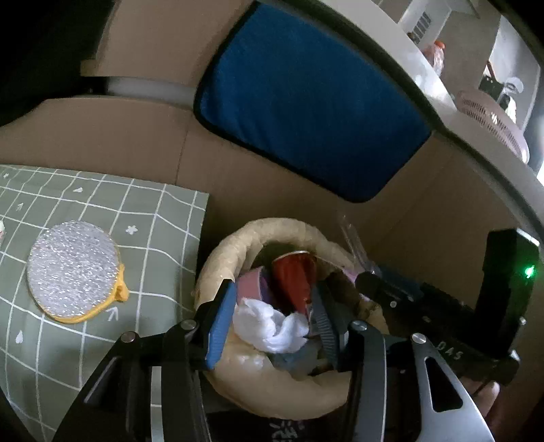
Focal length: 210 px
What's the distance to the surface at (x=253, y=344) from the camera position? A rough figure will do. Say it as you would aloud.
five inches
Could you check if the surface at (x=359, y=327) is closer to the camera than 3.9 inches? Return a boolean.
true
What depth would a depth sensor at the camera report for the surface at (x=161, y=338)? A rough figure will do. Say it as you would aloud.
three inches
